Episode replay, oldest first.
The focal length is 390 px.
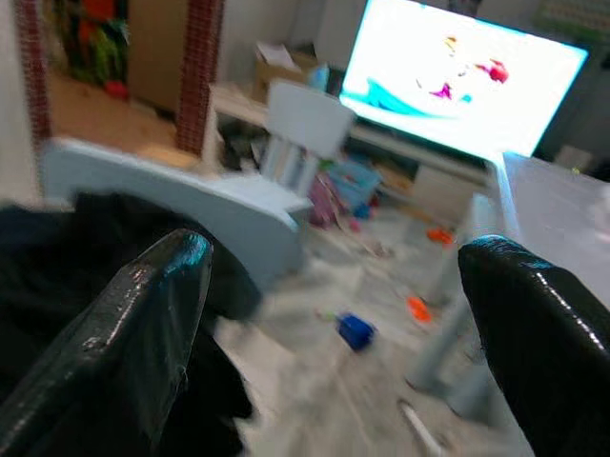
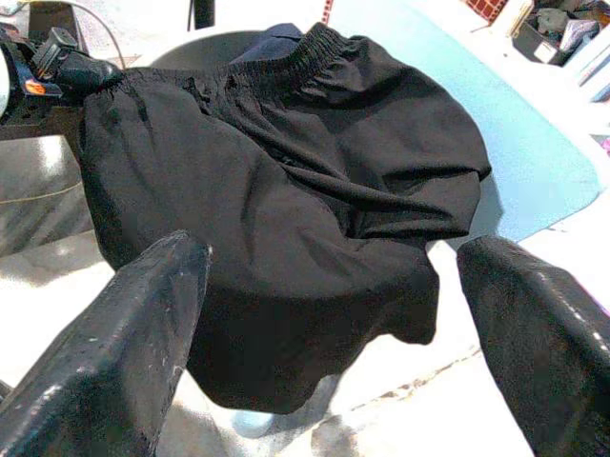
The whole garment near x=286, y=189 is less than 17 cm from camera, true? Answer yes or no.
no
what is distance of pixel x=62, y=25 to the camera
approx. 64.2 cm
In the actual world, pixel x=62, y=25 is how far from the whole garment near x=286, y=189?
approx. 59.2 cm
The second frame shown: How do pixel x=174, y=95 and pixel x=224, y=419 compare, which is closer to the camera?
pixel x=174, y=95
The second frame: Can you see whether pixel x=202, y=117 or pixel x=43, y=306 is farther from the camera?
pixel x=43, y=306
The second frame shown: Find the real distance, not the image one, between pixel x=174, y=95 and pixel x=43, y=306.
approx. 73.5 cm
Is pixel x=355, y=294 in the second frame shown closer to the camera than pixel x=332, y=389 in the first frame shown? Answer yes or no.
yes
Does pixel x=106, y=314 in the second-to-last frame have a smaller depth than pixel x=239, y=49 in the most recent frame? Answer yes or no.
yes
